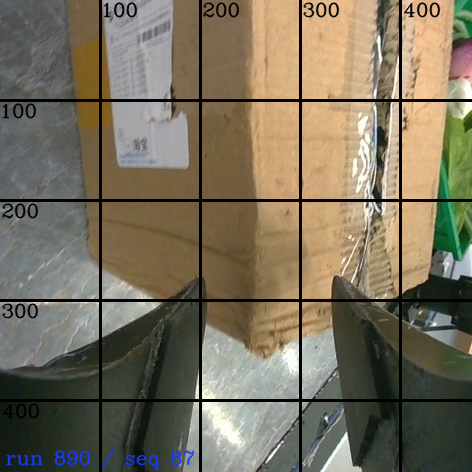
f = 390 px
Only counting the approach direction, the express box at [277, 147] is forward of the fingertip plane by three centimetres.
